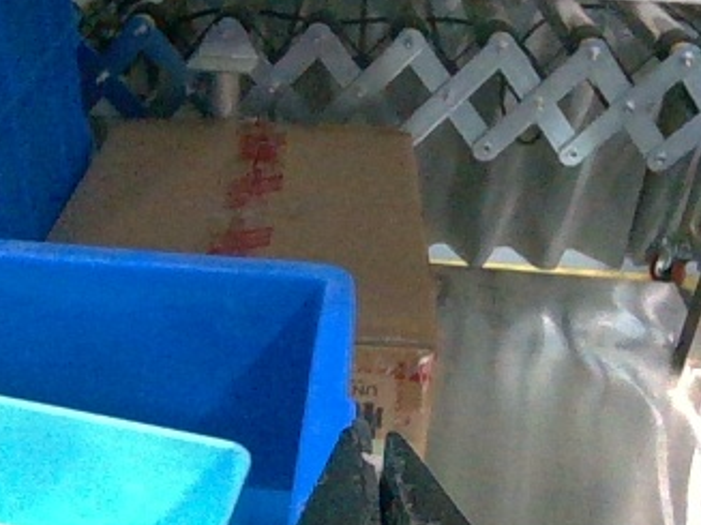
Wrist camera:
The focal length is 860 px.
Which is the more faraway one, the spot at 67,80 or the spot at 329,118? The spot at 329,118.
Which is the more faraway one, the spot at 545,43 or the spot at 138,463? The spot at 545,43.
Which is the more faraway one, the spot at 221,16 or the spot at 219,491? The spot at 221,16.
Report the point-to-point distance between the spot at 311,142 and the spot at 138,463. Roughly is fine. 620 millimetres.
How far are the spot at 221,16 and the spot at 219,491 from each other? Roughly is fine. 752 millimetres.
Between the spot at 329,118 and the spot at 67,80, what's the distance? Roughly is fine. 327 millimetres.
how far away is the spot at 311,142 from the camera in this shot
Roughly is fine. 1023 millimetres.
